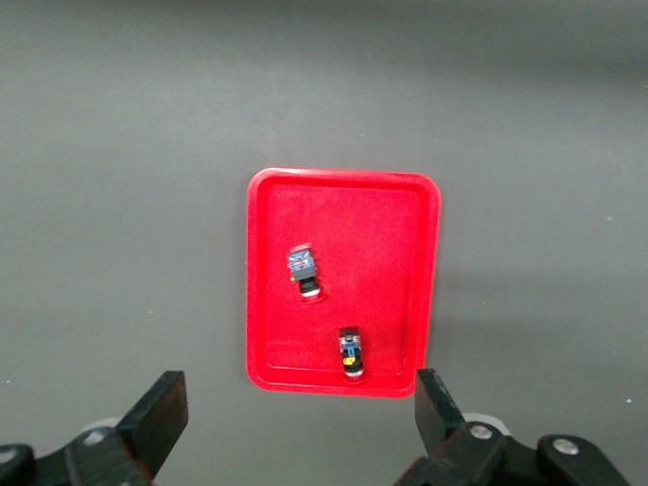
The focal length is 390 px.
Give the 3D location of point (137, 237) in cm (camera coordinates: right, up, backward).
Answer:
(-28.7, 1.5, -58.9)

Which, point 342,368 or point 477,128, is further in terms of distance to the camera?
point 342,368

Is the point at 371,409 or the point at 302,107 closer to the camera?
the point at 302,107

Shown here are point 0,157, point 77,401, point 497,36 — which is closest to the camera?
point 497,36

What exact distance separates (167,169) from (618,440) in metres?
0.81

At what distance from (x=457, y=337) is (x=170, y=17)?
2.016 feet

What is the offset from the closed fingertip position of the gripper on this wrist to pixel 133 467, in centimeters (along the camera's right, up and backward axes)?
(-3.3, 1.3, 7.8)

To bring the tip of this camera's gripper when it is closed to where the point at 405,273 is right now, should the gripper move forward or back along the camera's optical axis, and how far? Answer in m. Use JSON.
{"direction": "forward", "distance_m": 0.416}

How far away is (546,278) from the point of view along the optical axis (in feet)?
1.88

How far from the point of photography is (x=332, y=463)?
0.65m

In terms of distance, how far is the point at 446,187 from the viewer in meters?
0.56

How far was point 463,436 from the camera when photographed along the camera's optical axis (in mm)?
104

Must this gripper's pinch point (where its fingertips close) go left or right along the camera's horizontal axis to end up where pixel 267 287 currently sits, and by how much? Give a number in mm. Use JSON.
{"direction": "left", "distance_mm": 79}

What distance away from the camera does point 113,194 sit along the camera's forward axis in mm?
579

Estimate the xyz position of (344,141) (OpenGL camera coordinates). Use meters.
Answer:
(0.025, 0.149, -0.551)

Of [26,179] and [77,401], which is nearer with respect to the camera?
[26,179]

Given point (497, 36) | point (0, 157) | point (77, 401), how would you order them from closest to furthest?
point (497, 36) < point (0, 157) < point (77, 401)

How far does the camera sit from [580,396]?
605 mm

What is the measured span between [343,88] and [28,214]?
1.662ft

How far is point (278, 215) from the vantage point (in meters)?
0.57

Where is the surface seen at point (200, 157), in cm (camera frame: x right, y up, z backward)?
(-18.2, 12.9, -56.4)

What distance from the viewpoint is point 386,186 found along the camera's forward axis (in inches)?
21.66

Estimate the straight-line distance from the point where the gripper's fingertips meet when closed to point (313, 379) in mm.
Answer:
466

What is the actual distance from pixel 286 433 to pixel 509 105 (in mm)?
601

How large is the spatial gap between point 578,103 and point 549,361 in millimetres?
377

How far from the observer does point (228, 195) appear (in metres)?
0.57
